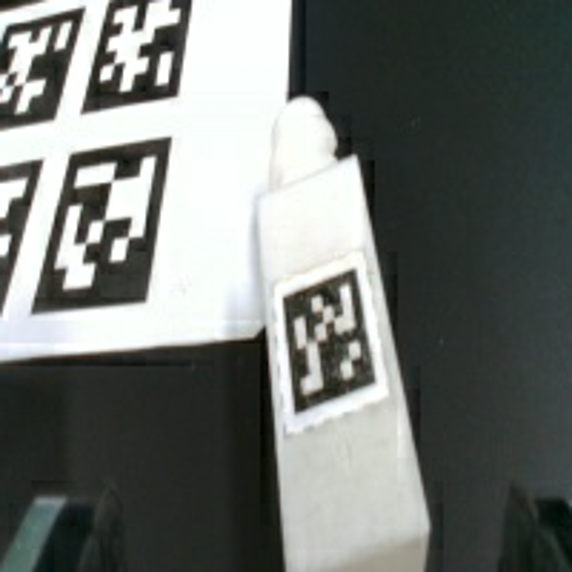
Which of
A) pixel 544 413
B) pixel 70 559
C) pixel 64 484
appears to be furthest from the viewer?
pixel 64 484

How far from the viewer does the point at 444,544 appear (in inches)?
4.70

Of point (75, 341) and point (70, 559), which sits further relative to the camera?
point (75, 341)

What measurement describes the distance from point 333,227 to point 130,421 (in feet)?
0.256

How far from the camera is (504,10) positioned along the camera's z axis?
183 mm

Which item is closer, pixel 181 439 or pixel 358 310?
pixel 358 310

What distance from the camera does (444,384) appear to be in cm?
13.4

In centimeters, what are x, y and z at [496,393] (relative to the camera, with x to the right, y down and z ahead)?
(6.1, 1.7, 13.1)

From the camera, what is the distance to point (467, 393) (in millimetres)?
132

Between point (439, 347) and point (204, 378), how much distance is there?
7.5 cm

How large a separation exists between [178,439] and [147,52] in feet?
0.392

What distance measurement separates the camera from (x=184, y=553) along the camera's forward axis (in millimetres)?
132

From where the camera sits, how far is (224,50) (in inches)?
8.14

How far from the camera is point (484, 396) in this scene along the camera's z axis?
0.131 m

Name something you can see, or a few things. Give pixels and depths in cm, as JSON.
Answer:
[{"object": "marker board", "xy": [78, 150], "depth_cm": 20.2}]

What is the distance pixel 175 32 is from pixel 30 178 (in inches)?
2.96

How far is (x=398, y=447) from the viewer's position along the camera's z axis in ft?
0.325

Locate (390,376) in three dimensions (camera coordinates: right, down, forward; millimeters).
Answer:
(24, 12, 106)
